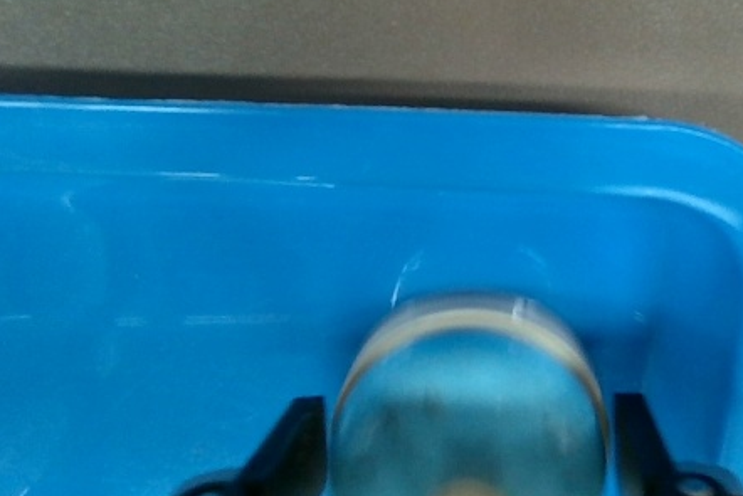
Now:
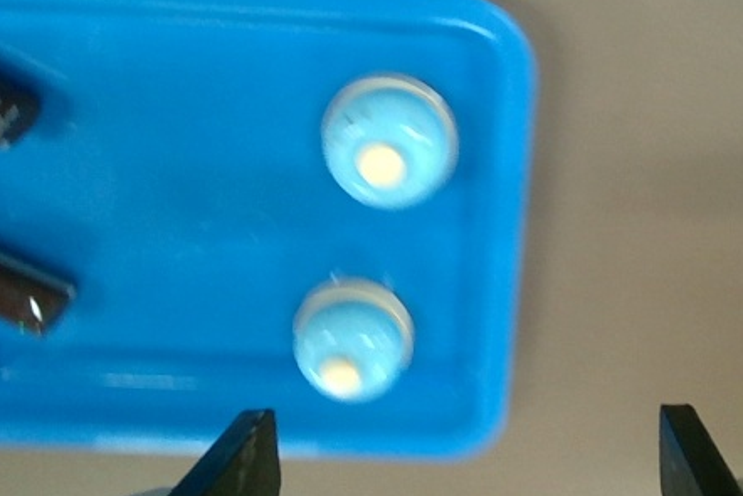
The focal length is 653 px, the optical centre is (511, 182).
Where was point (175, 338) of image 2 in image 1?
out of view
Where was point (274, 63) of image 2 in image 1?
[234, 253]
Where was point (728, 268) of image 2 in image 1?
out of view
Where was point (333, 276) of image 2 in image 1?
out of view
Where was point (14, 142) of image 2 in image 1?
out of view
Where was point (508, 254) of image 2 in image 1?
out of view
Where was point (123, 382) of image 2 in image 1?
out of view
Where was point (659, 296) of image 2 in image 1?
out of view
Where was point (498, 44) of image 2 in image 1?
out of view
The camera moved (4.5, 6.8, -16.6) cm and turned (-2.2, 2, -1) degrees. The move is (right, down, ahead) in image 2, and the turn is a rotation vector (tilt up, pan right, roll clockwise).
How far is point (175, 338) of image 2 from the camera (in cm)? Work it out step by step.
Match in image 1: out of view, so can't triangulate
Depth ≈ 37.6 cm
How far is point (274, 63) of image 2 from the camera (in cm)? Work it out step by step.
Match in image 1: (234, 253)
Lens distortion: small
With the camera's turn undone = (234, 253) rotated by (2.2, -2, 1) degrees = (207, 224)
Shift in y = 224 − 63 = 161 px
Pixels from centre = 224 − 182 = 42 px
Depth = (focal length × move down − pixels from centre × move ahead) ÷ shift = (653 × 6.8 − 42 × (-16.6)) ÷ 161 = (4440.4 − (-697.2)) ÷ 161 = 5137.6 ÷ 161 = 31.9 cm
